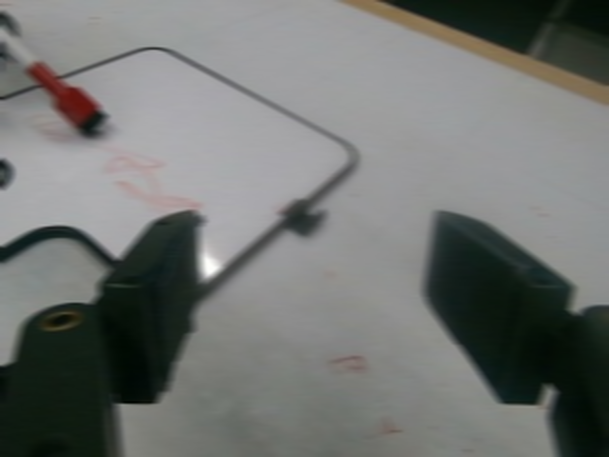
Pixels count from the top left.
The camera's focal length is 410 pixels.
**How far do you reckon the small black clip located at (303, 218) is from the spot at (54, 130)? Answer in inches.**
about 6.4 inches

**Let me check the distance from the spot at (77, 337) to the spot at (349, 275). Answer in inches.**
about 6.0 inches

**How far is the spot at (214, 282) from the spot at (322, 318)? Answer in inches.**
about 2.0 inches

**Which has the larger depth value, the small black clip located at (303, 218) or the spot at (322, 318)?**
the small black clip located at (303, 218)

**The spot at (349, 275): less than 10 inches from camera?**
yes

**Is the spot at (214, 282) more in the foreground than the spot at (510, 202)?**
yes

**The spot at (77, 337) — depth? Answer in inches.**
about 2.5 inches

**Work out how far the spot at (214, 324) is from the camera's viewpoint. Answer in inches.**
about 6.9 inches

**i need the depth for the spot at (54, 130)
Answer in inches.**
about 9.5 inches

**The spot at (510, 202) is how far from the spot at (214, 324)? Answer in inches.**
about 7.6 inches

